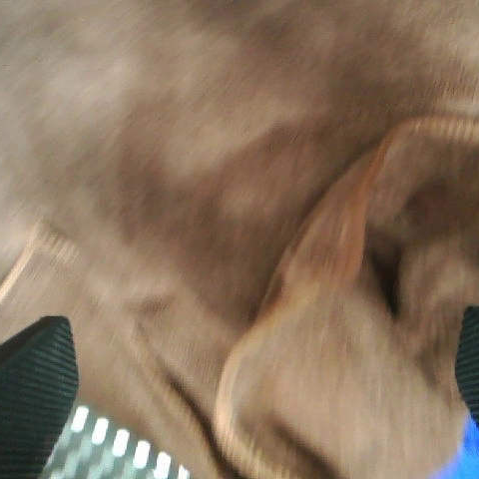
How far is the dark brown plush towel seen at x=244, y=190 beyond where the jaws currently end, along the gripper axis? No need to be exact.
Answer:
6 centimeters
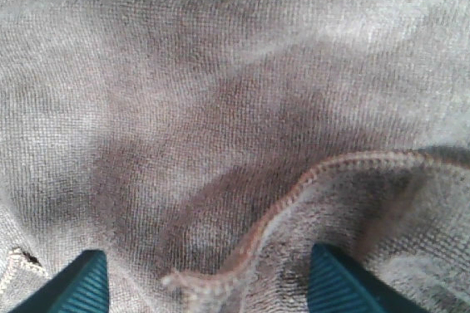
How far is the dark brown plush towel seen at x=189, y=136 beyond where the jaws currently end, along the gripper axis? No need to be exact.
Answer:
4 centimeters
